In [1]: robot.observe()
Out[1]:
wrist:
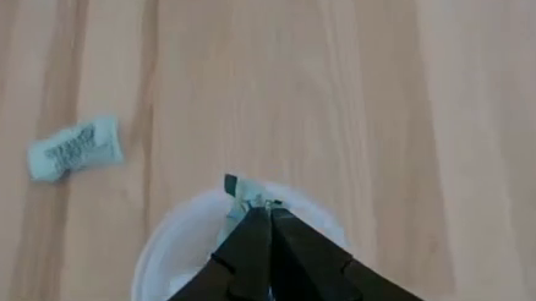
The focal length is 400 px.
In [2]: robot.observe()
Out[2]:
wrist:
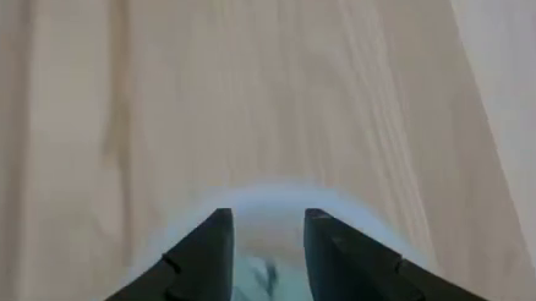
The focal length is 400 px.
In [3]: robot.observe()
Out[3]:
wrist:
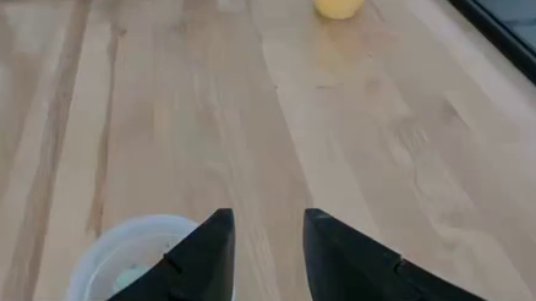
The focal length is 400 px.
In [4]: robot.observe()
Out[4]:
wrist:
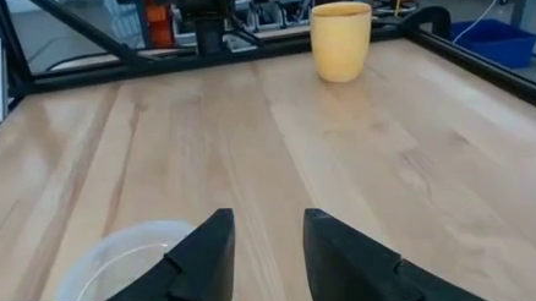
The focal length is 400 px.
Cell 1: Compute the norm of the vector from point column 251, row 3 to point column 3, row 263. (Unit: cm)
Somewhere around 23.4 cm.
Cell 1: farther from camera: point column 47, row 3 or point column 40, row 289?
That's point column 47, row 3.
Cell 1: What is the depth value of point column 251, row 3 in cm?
28.4 cm, roughly.
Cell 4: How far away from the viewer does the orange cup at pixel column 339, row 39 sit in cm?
I'd estimate 57.4 cm.
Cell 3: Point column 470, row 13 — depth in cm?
Depth: 58.4 cm.
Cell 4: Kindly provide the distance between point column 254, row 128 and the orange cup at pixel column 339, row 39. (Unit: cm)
It comes to 18.4 cm.
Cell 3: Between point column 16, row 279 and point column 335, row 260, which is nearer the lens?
Point column 335, row 260, it seems.
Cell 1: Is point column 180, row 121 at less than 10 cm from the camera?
nope
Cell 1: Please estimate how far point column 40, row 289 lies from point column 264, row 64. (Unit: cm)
About 20.1 cm.
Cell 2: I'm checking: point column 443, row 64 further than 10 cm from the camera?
yep
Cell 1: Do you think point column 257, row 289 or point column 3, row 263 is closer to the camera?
I'd say point column 257, row 289.
